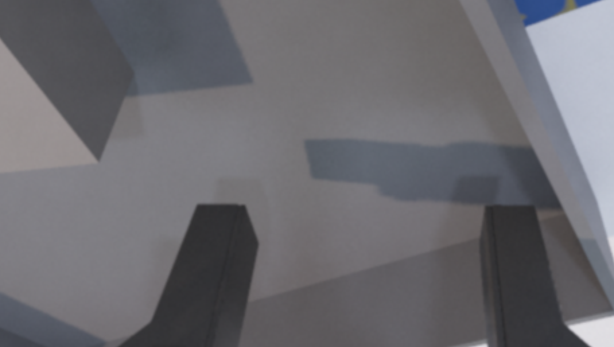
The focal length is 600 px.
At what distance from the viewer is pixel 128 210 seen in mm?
164

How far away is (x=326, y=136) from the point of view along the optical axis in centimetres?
13.6

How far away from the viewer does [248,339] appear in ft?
0.625

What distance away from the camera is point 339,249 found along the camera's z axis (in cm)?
17.2

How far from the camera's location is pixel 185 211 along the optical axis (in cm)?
16.2

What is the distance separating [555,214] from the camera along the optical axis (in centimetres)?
15.2

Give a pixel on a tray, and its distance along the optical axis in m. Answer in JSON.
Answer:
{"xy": [232, 97], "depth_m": 0.129}

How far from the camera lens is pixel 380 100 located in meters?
0.125
